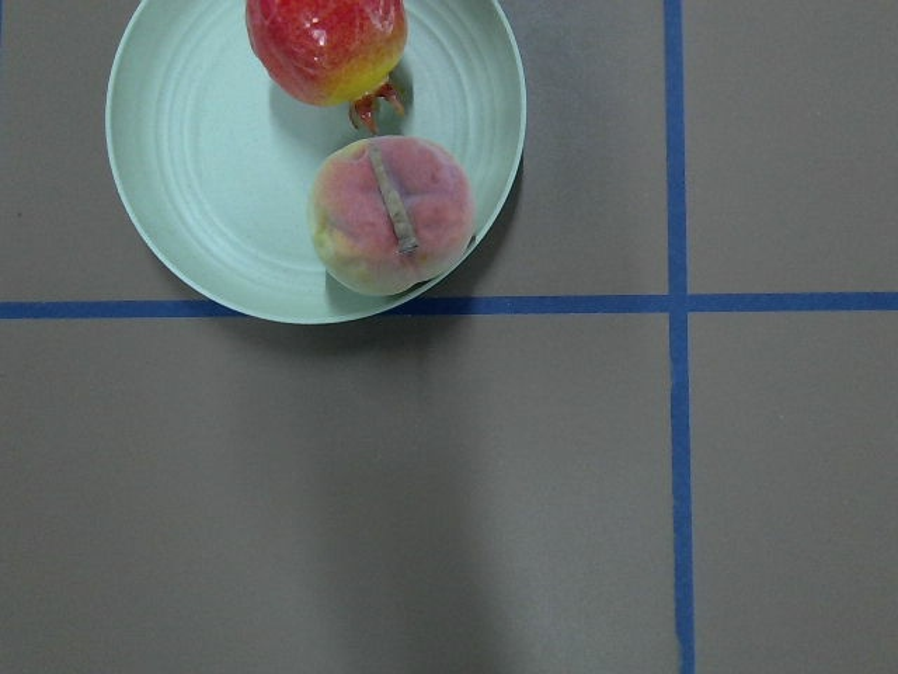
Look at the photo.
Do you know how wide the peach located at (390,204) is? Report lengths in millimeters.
approximately 77 millimeters
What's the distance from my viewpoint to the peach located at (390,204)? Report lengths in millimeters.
approximately 295 millimeters
